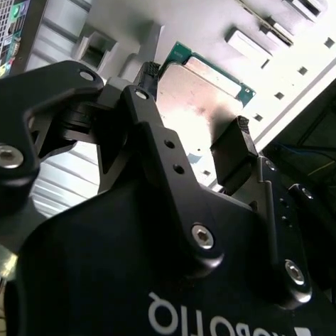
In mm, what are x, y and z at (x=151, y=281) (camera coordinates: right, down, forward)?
(-4, 25, 63)

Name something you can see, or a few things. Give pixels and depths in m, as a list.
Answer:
- cpu (203,93): 0.148 m

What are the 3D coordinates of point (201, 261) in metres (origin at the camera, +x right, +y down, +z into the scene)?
(0.008, 0.021, 0.064)

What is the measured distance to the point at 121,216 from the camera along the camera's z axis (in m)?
0.072

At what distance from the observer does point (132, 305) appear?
0.187 feet

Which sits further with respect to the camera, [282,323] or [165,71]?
[165,71]

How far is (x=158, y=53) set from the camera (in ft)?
1.094

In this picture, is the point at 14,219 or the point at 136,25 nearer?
the point at 14,219

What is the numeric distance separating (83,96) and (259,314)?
88 mm

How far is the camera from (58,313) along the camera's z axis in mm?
50

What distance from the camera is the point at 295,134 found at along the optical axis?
135.4 cm

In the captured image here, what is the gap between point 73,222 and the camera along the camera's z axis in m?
0.065

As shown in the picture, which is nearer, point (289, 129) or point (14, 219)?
point (14, 219)

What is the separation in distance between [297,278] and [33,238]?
68mm

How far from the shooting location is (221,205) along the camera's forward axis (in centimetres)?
9.4

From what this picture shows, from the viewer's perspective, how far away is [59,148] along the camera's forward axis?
0.113m

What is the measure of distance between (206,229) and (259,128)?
365 millimetres

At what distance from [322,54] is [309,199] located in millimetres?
296
